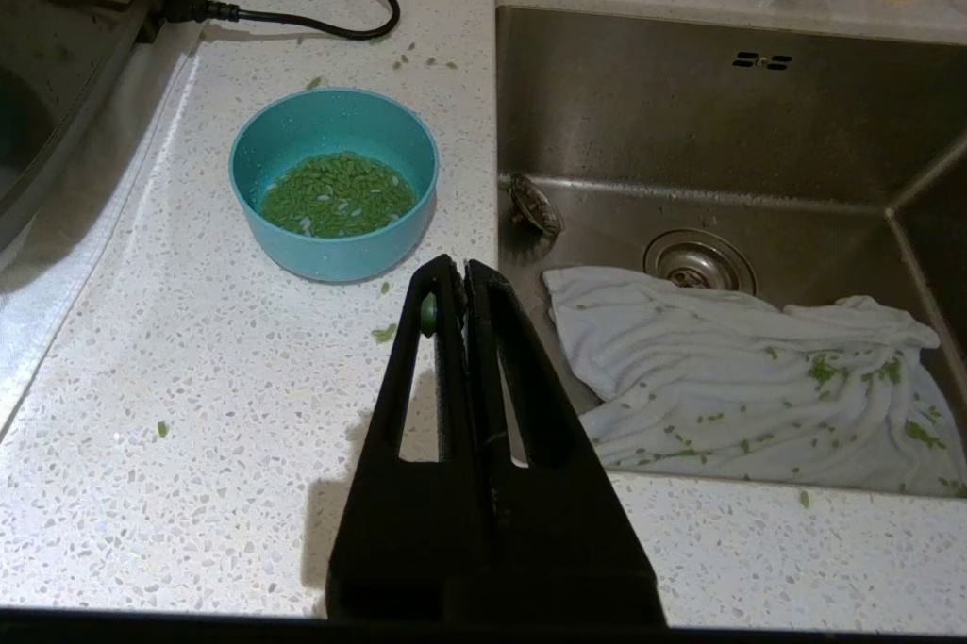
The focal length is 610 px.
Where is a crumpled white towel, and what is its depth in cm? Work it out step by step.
Pixel: (750, 380)
Endpoints: (568, 365), (944, 396)
Size in the image = √((944 − 568)² + (396 − 365)²) = 377 px
True size ≈ 33.4 cm
Distance = focal length × true size / size in the image = 610 × 33.4 / 377 = 54.0 cm
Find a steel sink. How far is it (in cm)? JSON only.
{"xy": [703, 107], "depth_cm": 53.3}
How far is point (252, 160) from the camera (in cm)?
32.1
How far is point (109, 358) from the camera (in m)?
0.298
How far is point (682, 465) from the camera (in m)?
0.447
